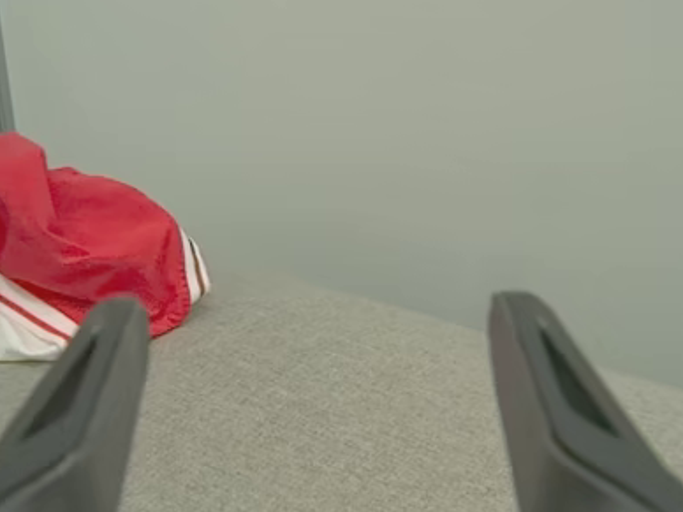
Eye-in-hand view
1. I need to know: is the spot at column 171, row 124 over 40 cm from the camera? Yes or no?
yes
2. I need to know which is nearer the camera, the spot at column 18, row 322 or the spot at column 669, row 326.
the spot at column 18, row 322
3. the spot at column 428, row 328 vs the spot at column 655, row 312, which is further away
the spot at column 655, row 312
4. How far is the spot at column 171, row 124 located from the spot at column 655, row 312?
51.6 cm
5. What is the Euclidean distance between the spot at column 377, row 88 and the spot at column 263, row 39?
12.9 cm
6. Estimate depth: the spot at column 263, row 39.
82.6 cm
